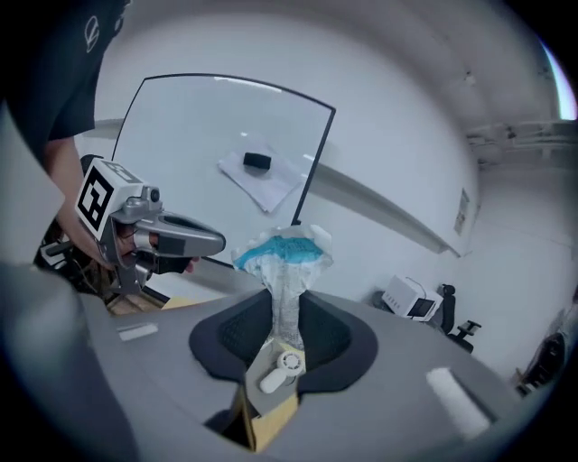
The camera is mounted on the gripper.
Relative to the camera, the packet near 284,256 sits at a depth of 95 mm.
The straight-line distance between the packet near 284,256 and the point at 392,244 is 1408 mm.
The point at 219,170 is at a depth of 524 mm.
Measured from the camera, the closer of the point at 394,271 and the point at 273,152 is the point at 273,152.
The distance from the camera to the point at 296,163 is 559 mm.
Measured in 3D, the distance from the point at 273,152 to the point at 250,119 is 189 mm.
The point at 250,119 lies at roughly 492 mm from the camera.
